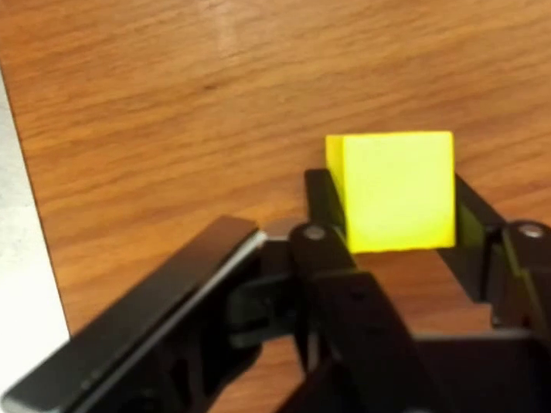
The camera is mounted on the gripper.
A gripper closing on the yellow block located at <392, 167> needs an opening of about 3.1 centimeters.
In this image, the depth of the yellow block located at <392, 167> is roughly 15.1 centimeters.
